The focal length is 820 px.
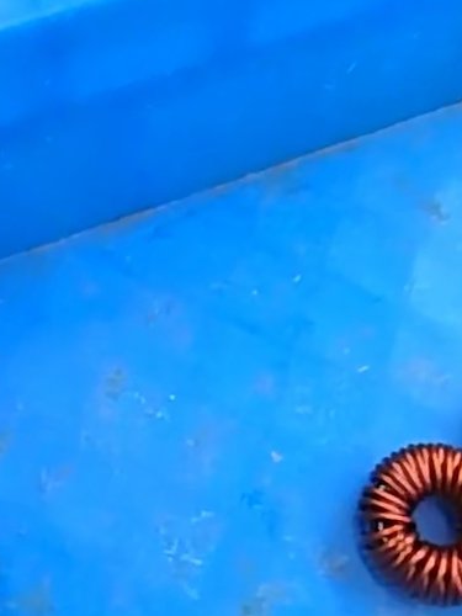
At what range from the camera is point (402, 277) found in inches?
9.65

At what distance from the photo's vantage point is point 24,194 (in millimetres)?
214

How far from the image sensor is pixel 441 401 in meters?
0.231

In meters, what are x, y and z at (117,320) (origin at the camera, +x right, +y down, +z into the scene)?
(-0.033, 0.004, 0.237)

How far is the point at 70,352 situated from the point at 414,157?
0.397ft

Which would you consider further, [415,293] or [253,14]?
[415,293]

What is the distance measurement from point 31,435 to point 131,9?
11.6cm

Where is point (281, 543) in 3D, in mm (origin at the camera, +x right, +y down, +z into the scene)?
(12, 60, 216)

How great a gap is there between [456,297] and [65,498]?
12.4 centimetres

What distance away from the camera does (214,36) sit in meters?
0.190

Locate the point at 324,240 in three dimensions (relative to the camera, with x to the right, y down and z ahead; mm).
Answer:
(27, -20, 248)

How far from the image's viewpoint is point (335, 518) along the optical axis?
218 millimetres

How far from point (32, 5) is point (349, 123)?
0.112 m

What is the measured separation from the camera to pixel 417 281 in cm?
24.5

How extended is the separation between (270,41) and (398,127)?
7.4 centimetres

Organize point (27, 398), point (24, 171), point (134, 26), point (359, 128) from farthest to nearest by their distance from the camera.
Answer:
point (359, 128), point (27, 398), point (24, 171), point (134, 26)

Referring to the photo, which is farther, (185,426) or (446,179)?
(446,179)

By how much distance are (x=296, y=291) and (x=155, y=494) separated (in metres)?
0.070

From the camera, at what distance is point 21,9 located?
16.5cm

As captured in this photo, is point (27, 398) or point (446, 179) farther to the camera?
point (446, 179)

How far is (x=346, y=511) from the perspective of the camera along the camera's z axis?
218 mm

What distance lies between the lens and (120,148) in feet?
0.699

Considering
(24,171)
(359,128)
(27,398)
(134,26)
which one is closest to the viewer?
(134,26)
